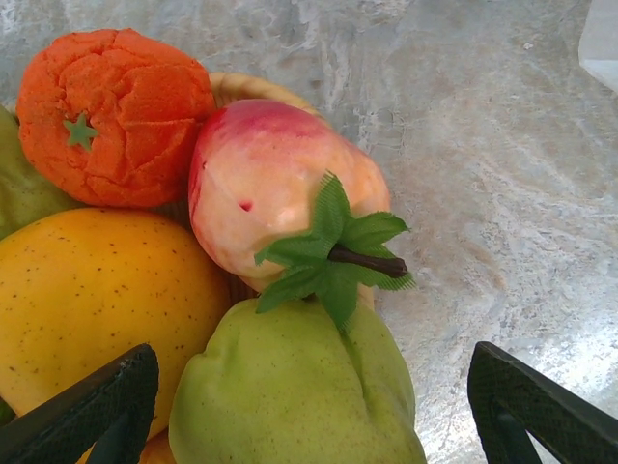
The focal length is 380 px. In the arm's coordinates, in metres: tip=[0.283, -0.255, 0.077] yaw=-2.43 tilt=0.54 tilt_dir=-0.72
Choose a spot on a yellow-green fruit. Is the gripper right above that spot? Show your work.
Yellow-green fruit: at (282, 389)
Spot straight below the gripper: (313, 364)
Offset right in the image ≈ -0.007 m
Offset up in the image ≈ -0.003 m
Image right, in the arm's axes = (cos(yaw), sin(yaw)) = (cos(-2.43), sin(-2.43)) = (-0.757, -0.653)
Image up, in the arm's axes = (-sin(yaw), cos(yaw)) = (0.653, -0.757)
Move = offset right * image right + offset up * image up = -0.007 * (-0.757, -0.653) + (-0.003) * (0.653, -0.757) = (0.003, 0.007) m
Target = tip + move = (0.283, -0.255) + (0.003, 0.007) = (0.286, -0.248) m
Length of the move = sqrt(0.003^2 + 0.007^2) = 0.008 m
Lined up (within 0.02 m)? 0.008 < 0.02, so yes
